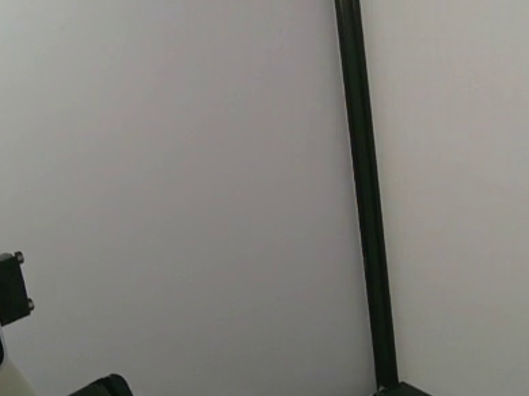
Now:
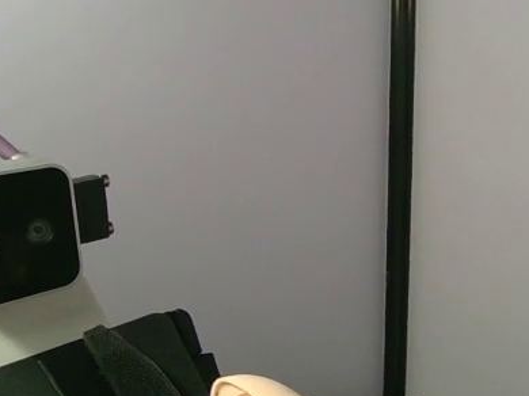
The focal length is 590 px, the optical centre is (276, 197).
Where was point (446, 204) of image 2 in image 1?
[413, 185]
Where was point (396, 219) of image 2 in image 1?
[366, 206]
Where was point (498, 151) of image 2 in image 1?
[456, 126]
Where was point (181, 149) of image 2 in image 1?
[137, 165]
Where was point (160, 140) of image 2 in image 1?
[115, 158]
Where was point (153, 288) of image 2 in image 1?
[127, 308]
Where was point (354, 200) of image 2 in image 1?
[322, 193]
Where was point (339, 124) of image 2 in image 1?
[296, 119]
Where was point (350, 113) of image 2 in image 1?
[306, 106]
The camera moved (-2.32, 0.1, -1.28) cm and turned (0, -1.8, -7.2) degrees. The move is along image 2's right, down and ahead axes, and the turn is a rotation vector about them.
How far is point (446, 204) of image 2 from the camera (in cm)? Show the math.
Same point in image 1: (413, 185)
Lens distortion: small
With the camera's turn undone = (413, 185) rotated by (0, 1.8, 7.2) degrees = (433, 203)
Shift in x = 433 - 446 = -13 px
Pixels from centre = 433 - 276 = 157 px
Depth = (focal length · move right - pixels from centre · move ahead) / shift = (590 · (-2.32) - 157 · (-1.28)) / (-13) = (-1368.8 - (-200.96)) / (-13) = -1167.84 / (-13) = 89.8 cm
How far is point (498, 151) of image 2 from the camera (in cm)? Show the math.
Same point in image 1: (456, 126)
Lens distortion: small
With the camera's turn undone = (456, 126) rotated by (0, 1.8, 7.2) degrees = (484, 150)
Shift in x = 484 - 498 = -14 px
Pixels from centre = 484 - 276 = 208 px
Depth = (focal length · move right - pixels from centre · move ahead) / shift = (590 · (-2.32) - 208 · (-1.28)) / (-14) = (-1368.8 - (-266.24)) / (-14) = -1102.56 / (-14) = 78.8 cm
